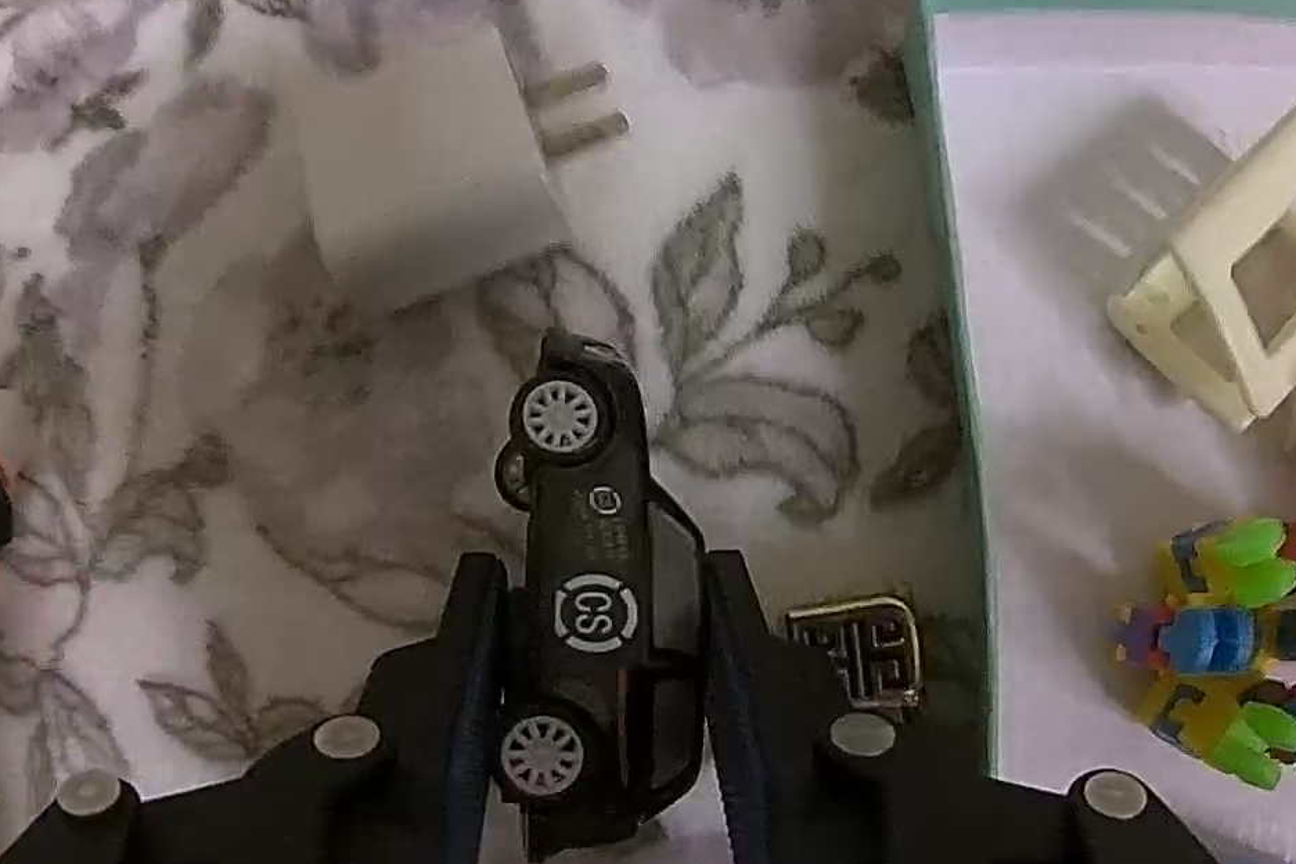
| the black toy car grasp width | 2.4 centimeters |
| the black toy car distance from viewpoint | 9.2 centimeters |
